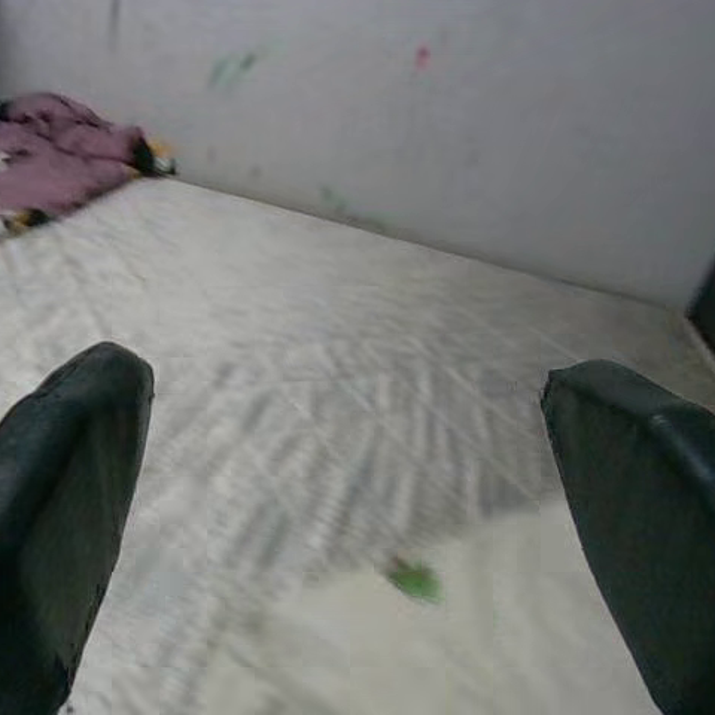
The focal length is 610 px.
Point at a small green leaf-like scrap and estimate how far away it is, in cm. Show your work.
Position in the image: (413, 580)
Edge pixels: (386, 573), (440, 587)
Apparent size = √((440 - 386)² + (587 - 573)²) = 56 px
Actual size ≈ 3.9 cm
Distance = focal length · actual size / apparent size = 610 · 3.9 / 56 = 42.5 cm
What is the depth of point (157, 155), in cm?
150.1
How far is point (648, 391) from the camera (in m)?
0.081
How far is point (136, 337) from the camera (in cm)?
86.5
